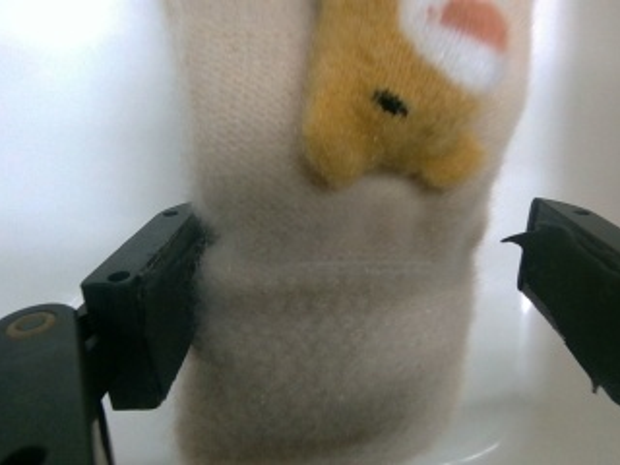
the cream sock at (338, 291) vs the spot at pixel (16, 161) farther: the spot at pixel (16, 161)
est. distance the spot at pixel (609, 216) to the cream sock at (338, 291): 5 inches
distance from camera to the spot at pixel (374, 190): 3 inches
camera depth of the spot at pixel (202, 299): 3 inches
